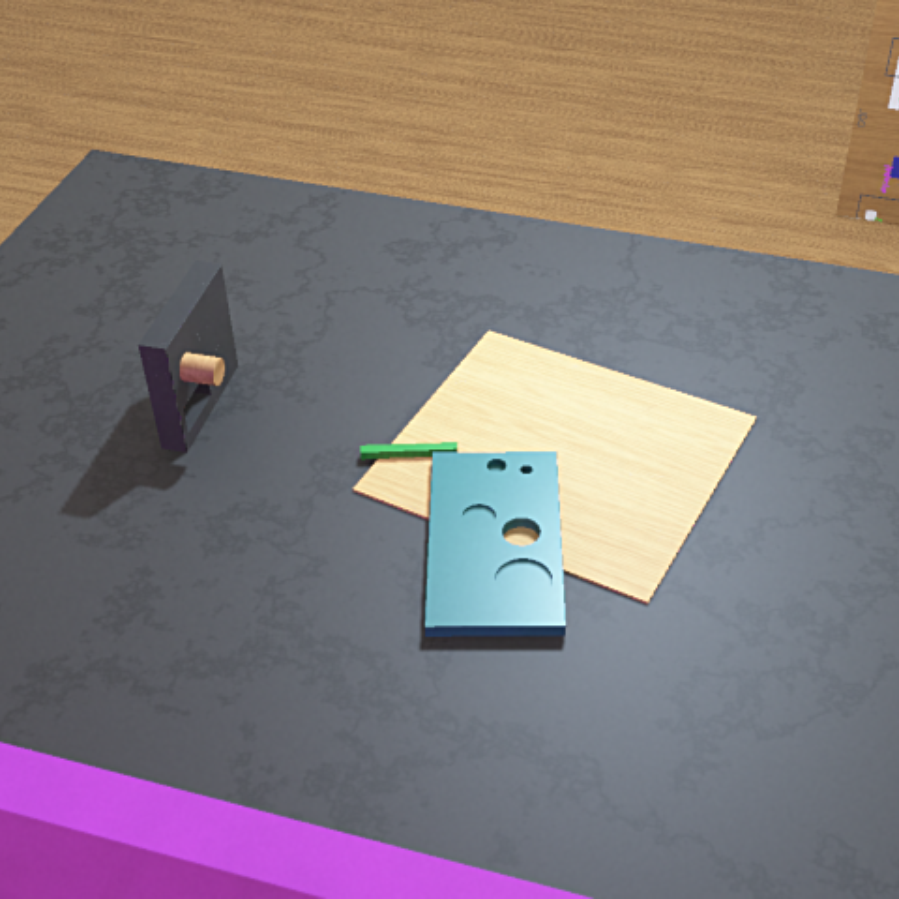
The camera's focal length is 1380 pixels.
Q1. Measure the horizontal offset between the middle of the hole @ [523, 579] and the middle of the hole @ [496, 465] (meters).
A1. 0.124

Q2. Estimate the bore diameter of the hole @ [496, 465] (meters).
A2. 0.016

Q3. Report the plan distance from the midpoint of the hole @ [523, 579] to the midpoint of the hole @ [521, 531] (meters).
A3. 0.049

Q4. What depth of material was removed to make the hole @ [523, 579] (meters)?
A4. 0.003

